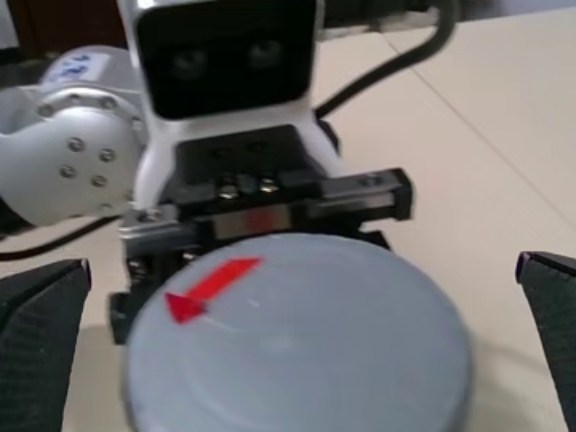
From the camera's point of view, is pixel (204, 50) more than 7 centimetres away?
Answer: Yes
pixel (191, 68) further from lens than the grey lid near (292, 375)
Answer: Yes
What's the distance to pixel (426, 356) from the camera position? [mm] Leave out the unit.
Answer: 92
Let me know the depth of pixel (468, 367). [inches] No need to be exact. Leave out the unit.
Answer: 4
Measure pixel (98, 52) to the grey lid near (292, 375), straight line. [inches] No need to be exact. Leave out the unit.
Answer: 8
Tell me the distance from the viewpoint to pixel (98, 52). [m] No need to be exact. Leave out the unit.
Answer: 0.26
